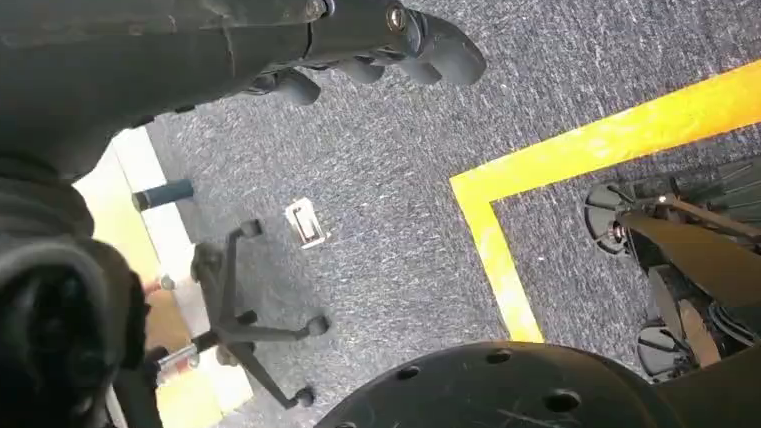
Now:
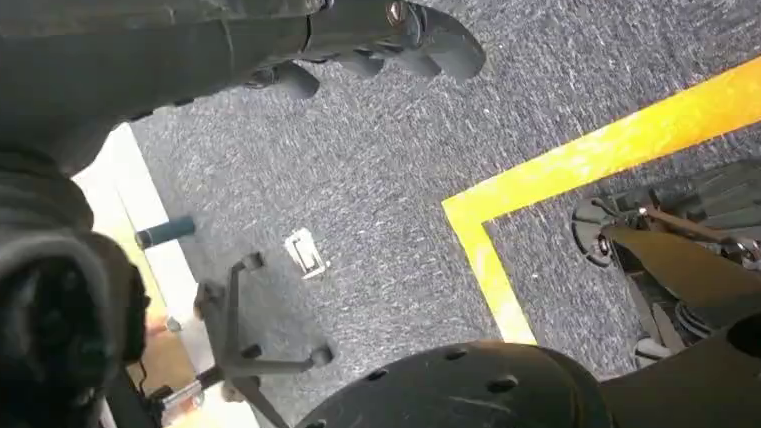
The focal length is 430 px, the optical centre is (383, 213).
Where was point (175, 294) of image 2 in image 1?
[171, 255]
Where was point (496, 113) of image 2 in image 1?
[514, 89]
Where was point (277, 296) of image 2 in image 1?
[275, 264]
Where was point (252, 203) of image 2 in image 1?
[253, 169]
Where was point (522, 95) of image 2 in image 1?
[543, 71]
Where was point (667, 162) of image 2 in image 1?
[691, 150]
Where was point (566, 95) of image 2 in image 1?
[590, 74]
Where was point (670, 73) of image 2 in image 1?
[705, 56]
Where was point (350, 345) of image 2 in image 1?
[347, 316]
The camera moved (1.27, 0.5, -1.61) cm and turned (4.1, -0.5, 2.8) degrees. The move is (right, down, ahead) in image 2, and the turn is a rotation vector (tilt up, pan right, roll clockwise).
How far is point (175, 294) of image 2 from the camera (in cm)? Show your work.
Match in image 1: (171, 255)
Lens distortion: small
With the camera's turn undone = (171, 255) rotated by (-4.1, 0.5, -2.8) degrees = (177, 296)
Parallax in x = 177 - 175 = 2 px, too small to triangulate
Estimated depth ≈ 96.4 cm
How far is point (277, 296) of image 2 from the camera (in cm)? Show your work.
Match in image 1: (275, 264)
Lens distortion: small
With the camera's turn undone = (275, 264) rotated by (-4.1, 0.5, -2.8) degrees = (281, 301)
Parallax in y = 301 - 296 = 5 px, too small to triangulate
Estimated depth ≈ 83.0 cm
